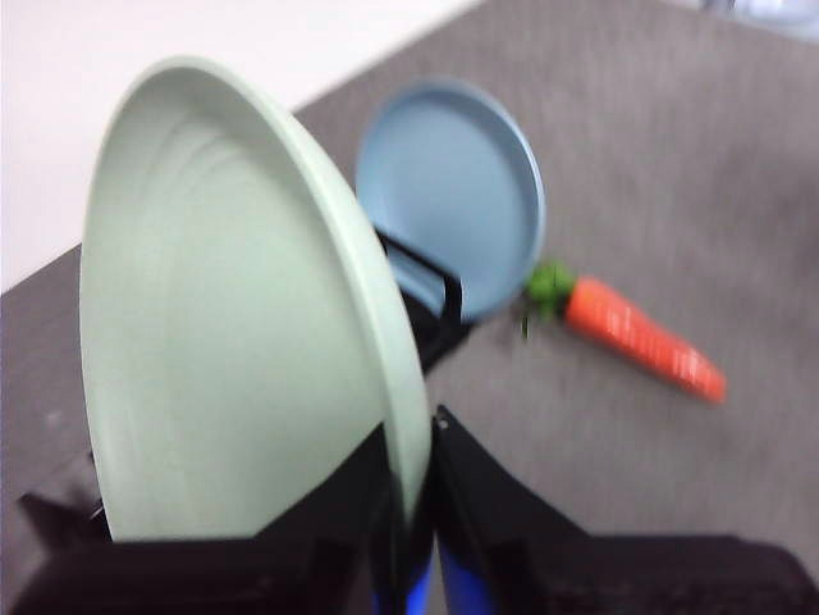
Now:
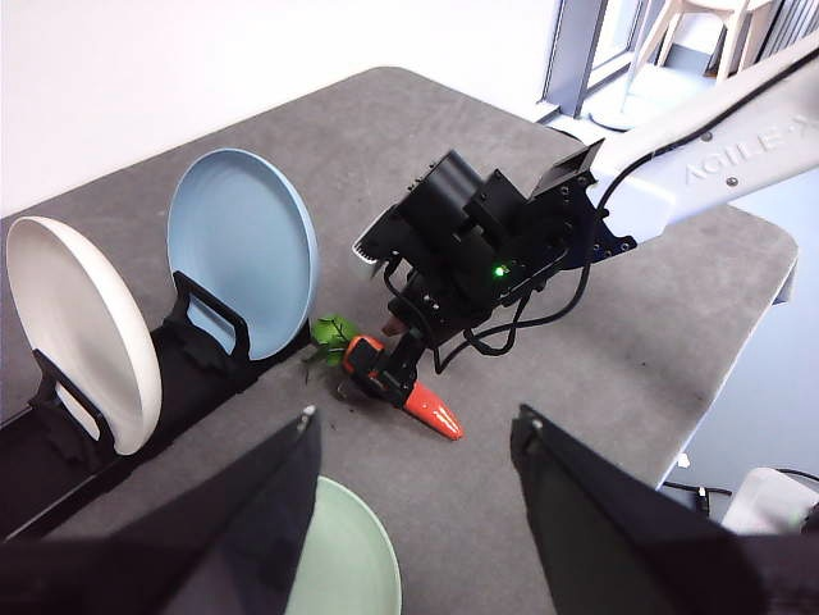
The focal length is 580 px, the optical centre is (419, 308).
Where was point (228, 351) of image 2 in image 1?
[435, 308]
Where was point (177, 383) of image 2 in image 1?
hidden
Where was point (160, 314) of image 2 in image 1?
hidden
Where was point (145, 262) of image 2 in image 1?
hidden
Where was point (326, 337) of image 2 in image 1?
[539, 288]
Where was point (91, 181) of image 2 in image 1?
hidden
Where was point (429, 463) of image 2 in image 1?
[686, 429]
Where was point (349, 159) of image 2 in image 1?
[521, 79]
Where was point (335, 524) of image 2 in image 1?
hidden
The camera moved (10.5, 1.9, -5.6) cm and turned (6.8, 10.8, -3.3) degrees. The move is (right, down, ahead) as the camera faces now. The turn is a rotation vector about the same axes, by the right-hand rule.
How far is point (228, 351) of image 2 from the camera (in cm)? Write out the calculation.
Match in image 1: (435, 308)
Lens distortion: small
With the camera's turn undone = (435, 308) rotated by (-6.8, -10.8, 3.3) degrees = (322, 376)
Shift in x = 322 - 228 = 94 px
Pixels from centre = 322 - 419 = -97 px
Depth = (focal length * move right - pixels from centre * move ahead) / shift = (580 * 10.5 - (-97) * (-5.6)) / 94 = (6090 - 543.2) / 94 = 5546.8 / 94 = 59.0 cm
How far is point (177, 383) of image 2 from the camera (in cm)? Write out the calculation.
Match in image 1: hidden, so can't triangulate
Depth by eye ~ 56.6 cm
